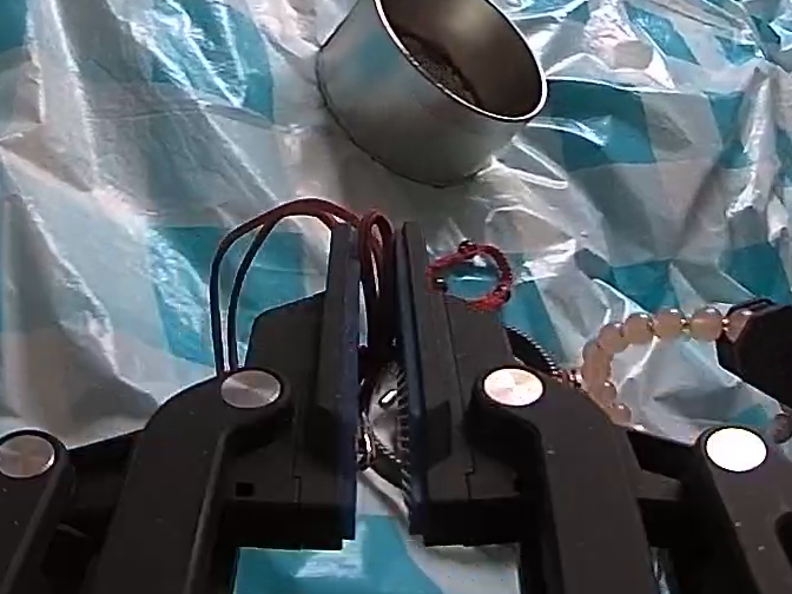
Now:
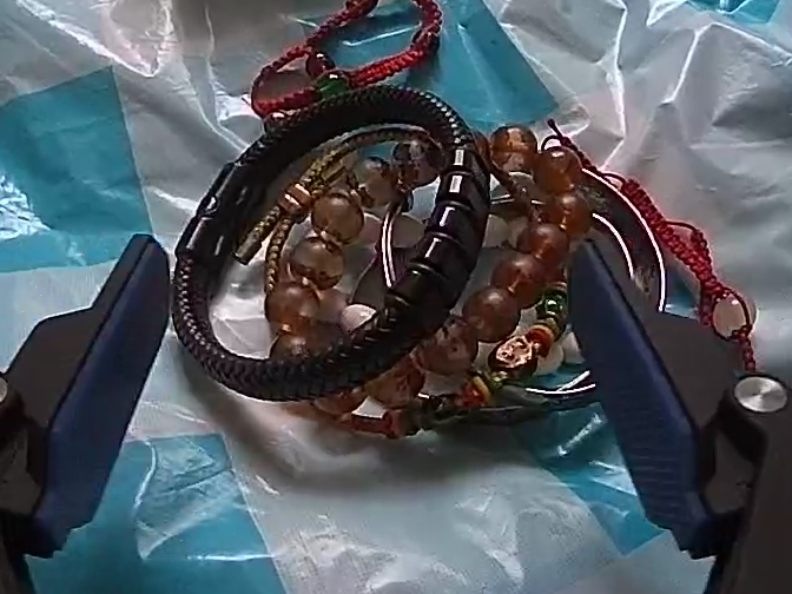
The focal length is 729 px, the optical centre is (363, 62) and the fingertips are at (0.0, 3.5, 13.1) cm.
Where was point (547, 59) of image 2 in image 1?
[563, 327]
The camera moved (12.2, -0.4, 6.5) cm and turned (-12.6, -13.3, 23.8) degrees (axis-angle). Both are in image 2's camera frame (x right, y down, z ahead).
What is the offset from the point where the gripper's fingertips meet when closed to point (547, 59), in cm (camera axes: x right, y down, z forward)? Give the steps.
Same point in image 1: (563, 327)
Lens distortion: too large to triangulate
Depth ≈ 20.4 cm
Right of the camera ≈ 5.3 cm
Down from the camera ≈ -0.1 cm
From the fingertips = (right, down, depth) − fingertips = (5.3, -0.1, 20.4) − (0.0, 3.5, 13.1) = (5.3, -3.6, 7.3) cm
Between the fingers? no
